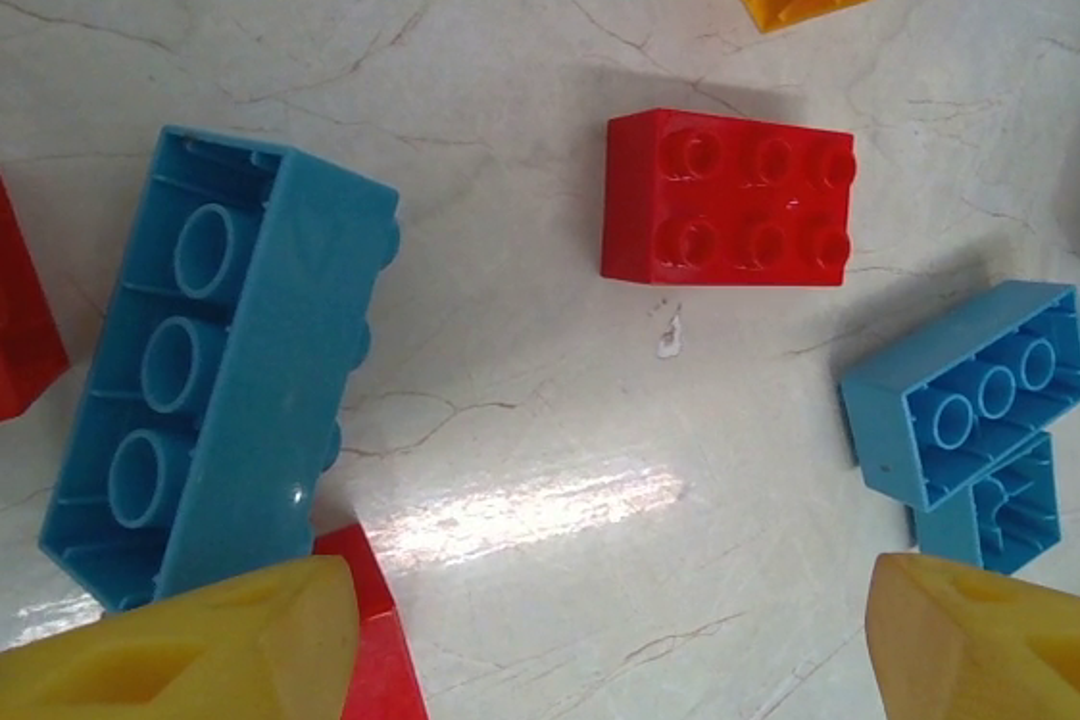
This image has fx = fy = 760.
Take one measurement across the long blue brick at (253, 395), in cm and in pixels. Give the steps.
Real span ~ 3.6 cm
Edges: (97, 349), (338, 421)
Apparent span = sqrt((338 - 97)**2 + (421 - 349)**2) = 252 px
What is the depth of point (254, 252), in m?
0.092
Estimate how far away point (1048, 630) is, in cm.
6.9
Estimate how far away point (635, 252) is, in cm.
14.1
